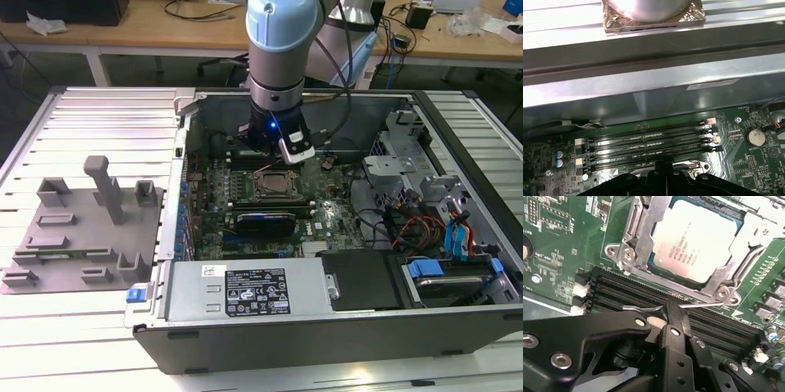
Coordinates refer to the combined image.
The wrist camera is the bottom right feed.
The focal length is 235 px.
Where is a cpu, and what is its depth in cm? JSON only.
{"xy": [696, 240], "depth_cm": 14.2}
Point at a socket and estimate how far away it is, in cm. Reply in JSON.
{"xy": [638, 228], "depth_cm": 14.4}
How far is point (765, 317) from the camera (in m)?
0.173
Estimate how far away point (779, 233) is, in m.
0.138
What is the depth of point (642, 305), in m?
0.187
